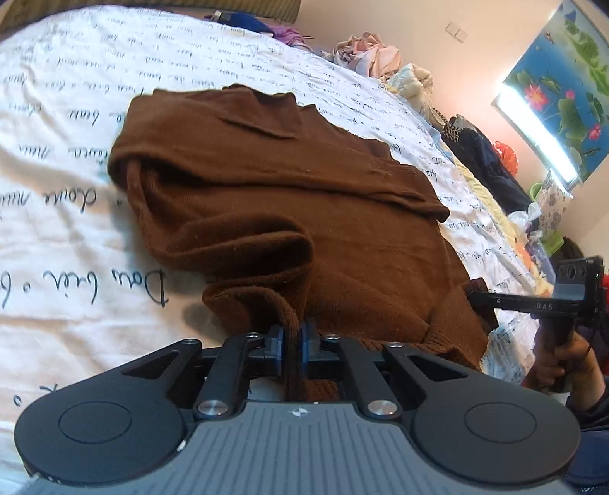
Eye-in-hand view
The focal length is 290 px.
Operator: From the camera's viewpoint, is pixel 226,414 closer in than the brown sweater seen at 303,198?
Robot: Yep.
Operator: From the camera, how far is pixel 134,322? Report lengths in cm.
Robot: 12.9
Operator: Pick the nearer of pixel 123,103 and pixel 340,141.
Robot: pixel 123,103
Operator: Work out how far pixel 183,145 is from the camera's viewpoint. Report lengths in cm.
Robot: 20.8
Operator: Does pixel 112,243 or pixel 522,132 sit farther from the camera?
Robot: pixel 522,132
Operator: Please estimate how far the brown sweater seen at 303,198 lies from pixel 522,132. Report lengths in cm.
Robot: 250.2
